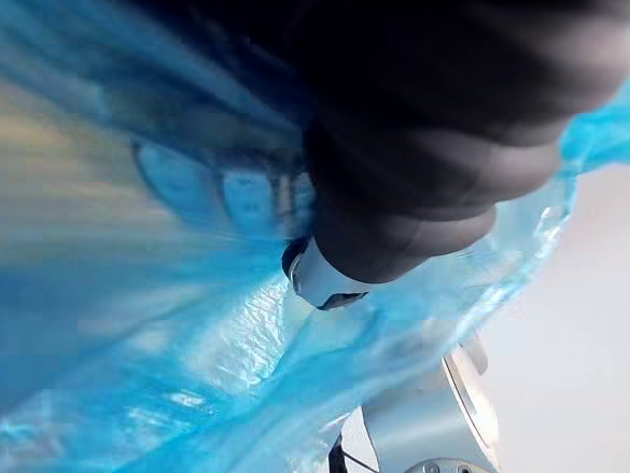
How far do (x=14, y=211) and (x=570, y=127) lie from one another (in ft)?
0.882

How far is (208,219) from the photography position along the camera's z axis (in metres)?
0.116

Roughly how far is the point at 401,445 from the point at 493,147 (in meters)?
0.213

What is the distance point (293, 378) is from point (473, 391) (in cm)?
13.1

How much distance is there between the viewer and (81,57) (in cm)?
10.3

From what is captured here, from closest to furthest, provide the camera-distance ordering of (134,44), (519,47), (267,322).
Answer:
(519,47) < (134,44) < (267,322)

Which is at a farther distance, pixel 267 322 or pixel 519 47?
pixel 267 322

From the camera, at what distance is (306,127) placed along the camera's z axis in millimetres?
87

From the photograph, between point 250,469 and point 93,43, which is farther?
point 250,469

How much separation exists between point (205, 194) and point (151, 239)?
3.9 centimetres

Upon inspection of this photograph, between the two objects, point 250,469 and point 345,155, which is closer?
point 345,155

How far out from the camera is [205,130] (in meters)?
0.095

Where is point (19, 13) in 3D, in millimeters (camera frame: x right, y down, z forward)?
(-82, -62, 93)

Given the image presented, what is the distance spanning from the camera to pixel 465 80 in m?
0.058

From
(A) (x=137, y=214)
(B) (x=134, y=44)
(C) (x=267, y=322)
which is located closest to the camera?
(B) (x=134, y=44)

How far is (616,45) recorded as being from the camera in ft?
0.159

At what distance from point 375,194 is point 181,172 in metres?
0.068

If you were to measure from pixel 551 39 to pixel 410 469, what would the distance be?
236mm

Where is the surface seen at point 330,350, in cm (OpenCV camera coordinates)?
(0.7, 5.7, 16.0)

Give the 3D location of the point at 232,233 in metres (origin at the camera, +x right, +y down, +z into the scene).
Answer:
(-0.030, -0.001, 0.119)

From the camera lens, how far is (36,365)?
151 mm

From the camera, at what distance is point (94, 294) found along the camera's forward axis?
0.140m

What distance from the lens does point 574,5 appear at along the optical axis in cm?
4.5
